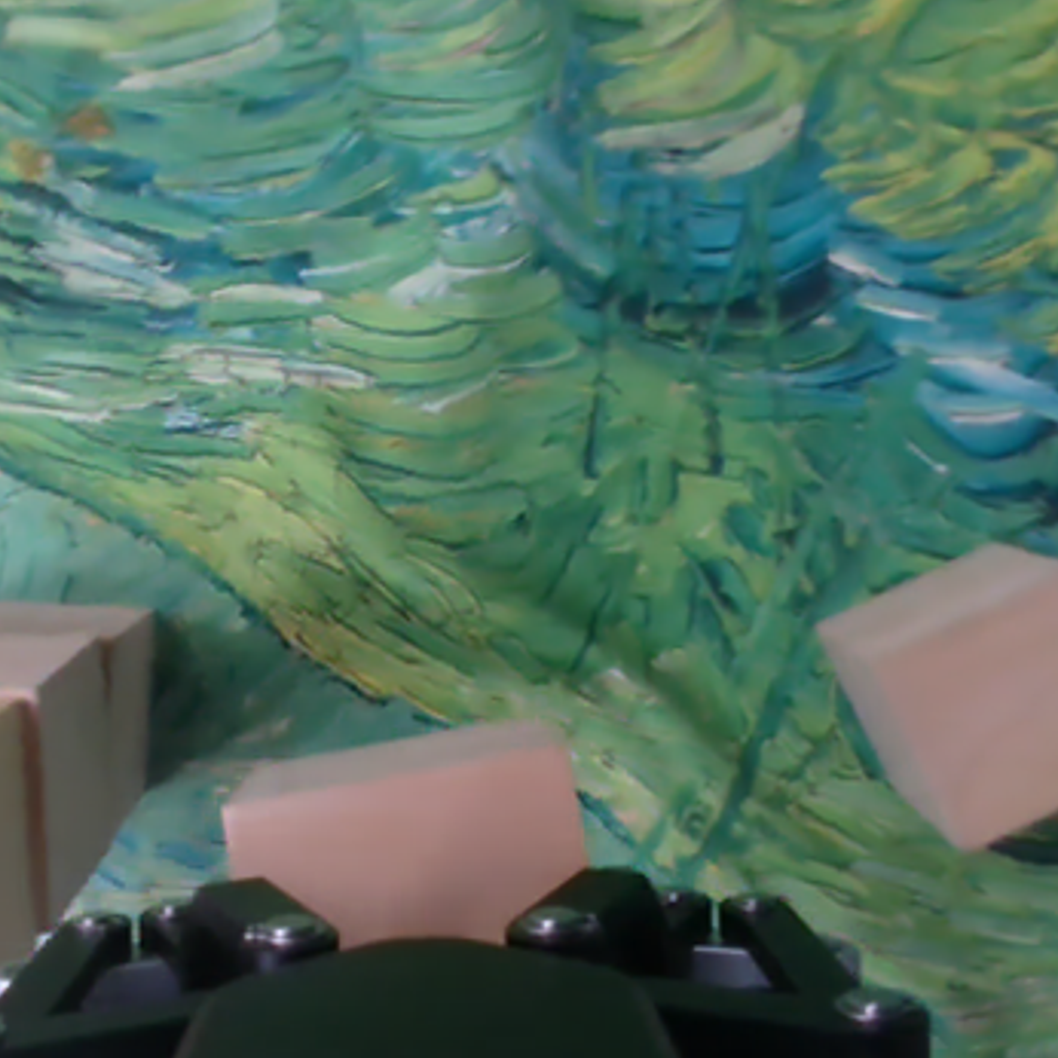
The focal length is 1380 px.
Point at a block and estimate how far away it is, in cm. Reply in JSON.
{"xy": [983, 677], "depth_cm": 37.4}
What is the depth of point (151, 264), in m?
0.422
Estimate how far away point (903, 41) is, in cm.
41.6
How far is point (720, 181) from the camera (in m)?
0.419
